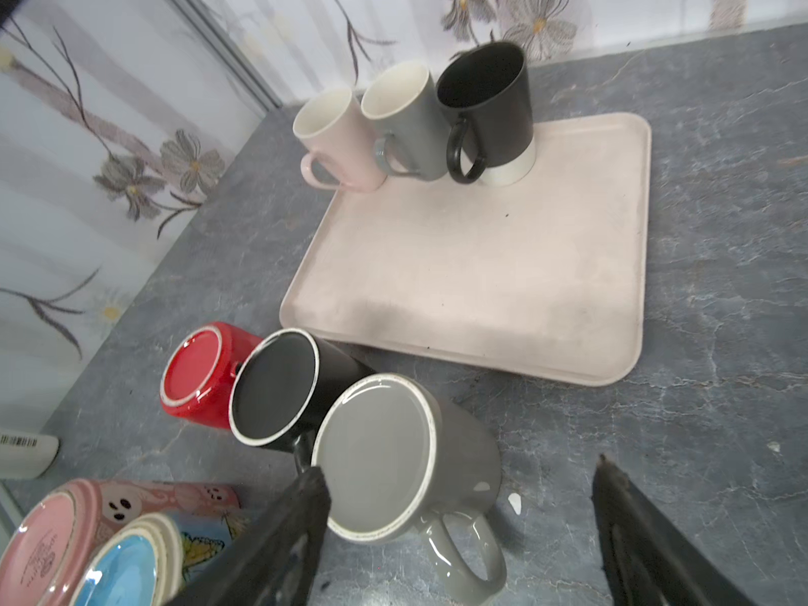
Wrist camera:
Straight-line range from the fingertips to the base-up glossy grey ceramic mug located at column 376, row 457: 0.096 m.
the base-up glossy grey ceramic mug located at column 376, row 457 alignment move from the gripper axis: Left 0.041 m, then down 0.062 m.
